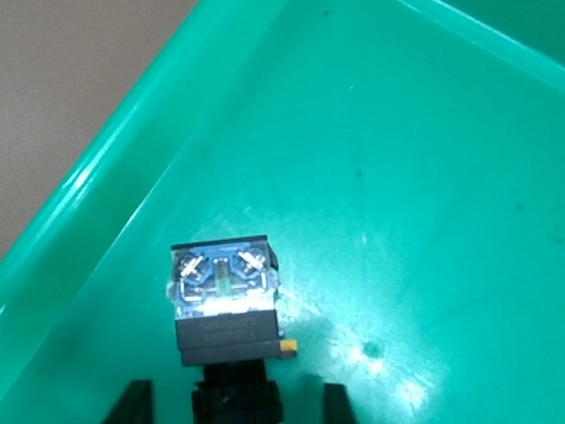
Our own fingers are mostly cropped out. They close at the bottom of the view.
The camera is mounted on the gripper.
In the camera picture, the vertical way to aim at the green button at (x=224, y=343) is up.
